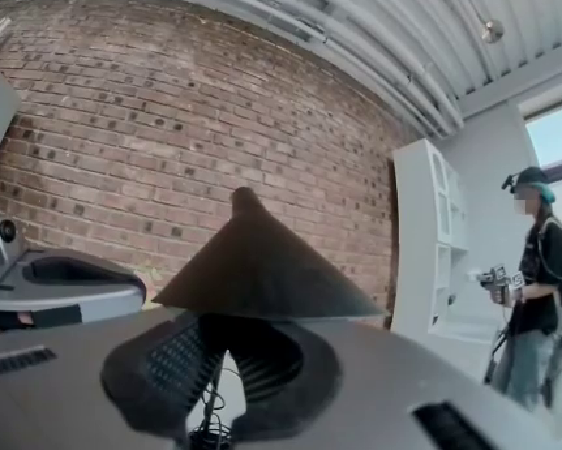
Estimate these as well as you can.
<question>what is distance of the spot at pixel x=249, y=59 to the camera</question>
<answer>Approx. 86.1 centimeters</answer>
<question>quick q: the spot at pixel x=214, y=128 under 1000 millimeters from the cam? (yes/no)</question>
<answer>Yes</answer>
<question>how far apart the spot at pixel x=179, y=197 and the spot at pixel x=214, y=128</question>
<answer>Approx. 34.0 centimeters</answer>
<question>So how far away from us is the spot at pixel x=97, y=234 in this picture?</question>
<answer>Approx. 48.7 centimeters</answer>
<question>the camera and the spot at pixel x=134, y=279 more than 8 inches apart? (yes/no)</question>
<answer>No</answer>
